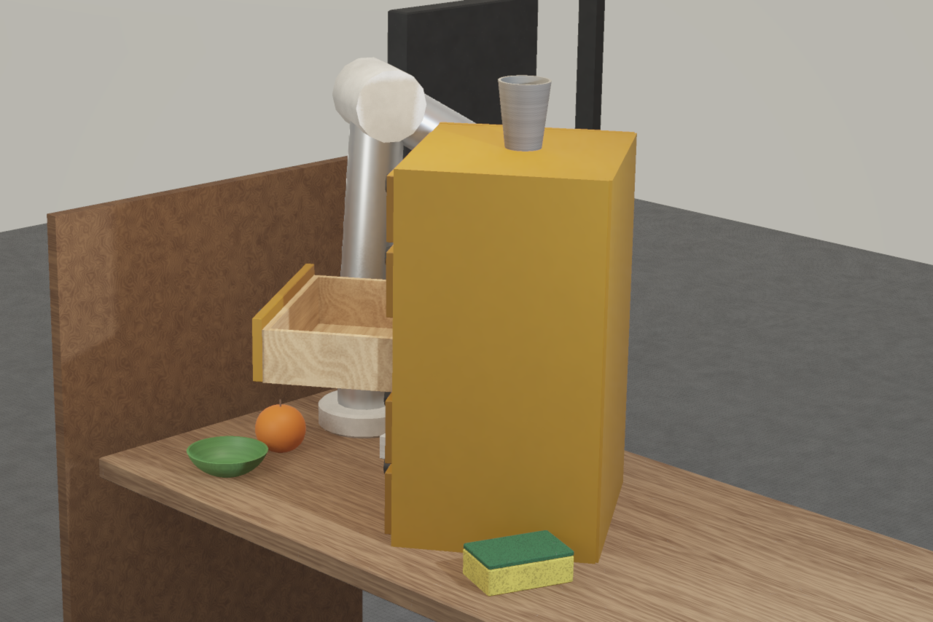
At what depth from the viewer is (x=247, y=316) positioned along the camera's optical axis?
3.169 m

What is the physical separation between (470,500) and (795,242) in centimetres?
521.7

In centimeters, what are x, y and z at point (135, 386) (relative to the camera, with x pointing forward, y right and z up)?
(304.1, -47.5, -10.8)

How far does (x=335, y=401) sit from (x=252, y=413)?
0.137 metres

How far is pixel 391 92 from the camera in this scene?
114.23 inches

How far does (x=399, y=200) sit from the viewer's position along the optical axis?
2.520 meters

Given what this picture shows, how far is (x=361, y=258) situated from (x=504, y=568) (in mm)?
638

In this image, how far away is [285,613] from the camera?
336.1 centimetres

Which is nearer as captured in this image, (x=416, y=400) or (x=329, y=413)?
(x=416, y=400)

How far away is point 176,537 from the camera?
10.365 ft

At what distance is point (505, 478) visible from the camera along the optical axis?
2594 mm

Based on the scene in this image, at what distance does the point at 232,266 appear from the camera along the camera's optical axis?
312.7cm

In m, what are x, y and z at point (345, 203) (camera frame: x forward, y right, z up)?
(2.982, -0.170, 0.152)

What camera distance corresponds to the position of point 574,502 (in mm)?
2587

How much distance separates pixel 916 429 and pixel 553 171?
3.455 meters

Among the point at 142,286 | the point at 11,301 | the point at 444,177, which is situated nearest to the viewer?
the point at 444,177

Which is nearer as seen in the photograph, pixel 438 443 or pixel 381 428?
pixel 438 443
